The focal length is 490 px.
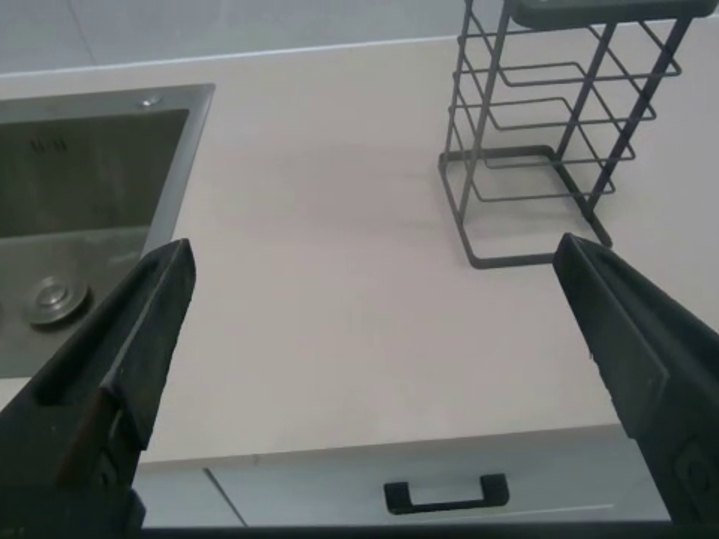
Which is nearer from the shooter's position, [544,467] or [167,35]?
[544,467]

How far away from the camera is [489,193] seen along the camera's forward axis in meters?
0.478

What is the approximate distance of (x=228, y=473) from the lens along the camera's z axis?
339mm

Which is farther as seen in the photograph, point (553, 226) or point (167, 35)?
point (167, 35)

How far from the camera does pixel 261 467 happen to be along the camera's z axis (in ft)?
1.109

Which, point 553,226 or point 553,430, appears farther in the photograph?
point 553,226

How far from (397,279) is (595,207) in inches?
8.20

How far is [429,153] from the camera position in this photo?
1.741 ft

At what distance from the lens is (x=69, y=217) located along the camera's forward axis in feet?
2.323

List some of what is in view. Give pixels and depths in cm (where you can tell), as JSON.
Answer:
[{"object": "rack", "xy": [556, 120]}, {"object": "drawer handle", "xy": [445, 490], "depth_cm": 43.2}]

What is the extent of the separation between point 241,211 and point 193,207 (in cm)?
4.9

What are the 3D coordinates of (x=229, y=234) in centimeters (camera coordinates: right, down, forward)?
(-12.0, -3.2, 44.9)

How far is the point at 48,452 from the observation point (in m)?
0.067

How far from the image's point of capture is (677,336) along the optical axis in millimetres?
92

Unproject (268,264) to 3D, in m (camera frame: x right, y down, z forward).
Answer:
(-0.079, -0.004, 0.420)

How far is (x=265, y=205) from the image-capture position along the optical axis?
47.6 cm

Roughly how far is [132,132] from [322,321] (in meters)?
0.434

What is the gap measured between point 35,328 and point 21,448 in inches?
26.29
